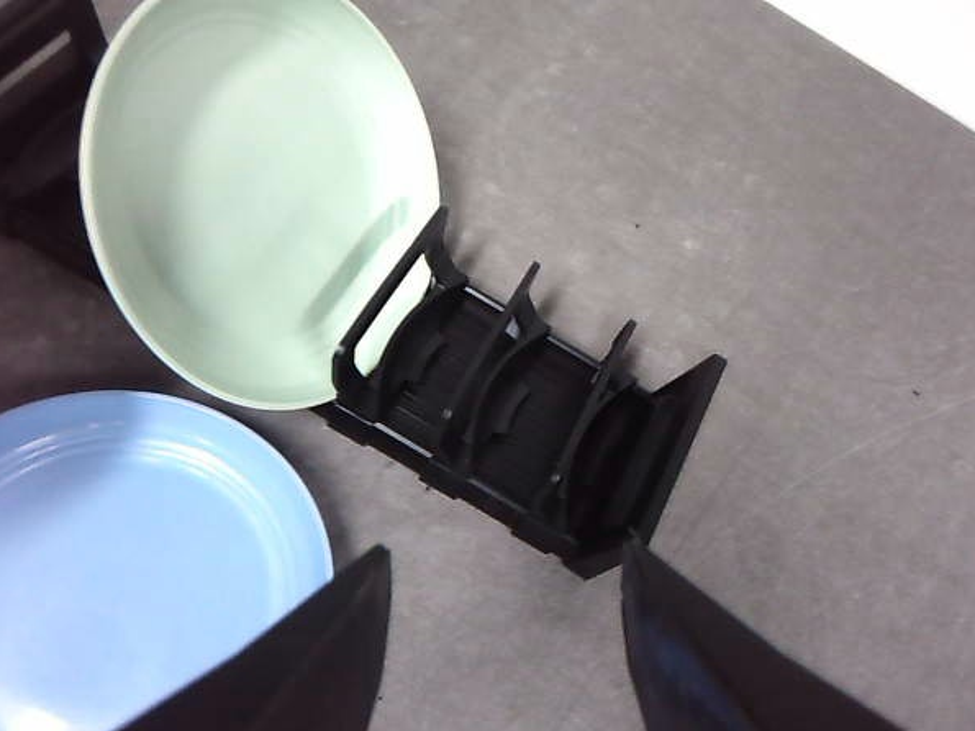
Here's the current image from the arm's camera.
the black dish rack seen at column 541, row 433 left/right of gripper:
right
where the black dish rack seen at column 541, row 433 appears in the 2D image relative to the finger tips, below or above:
above
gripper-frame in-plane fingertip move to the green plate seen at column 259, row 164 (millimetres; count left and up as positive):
[118, 45]
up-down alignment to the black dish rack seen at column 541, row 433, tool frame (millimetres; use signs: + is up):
-105
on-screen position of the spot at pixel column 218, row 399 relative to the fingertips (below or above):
above
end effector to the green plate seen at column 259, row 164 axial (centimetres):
26.8
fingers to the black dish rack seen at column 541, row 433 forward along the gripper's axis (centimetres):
28.3
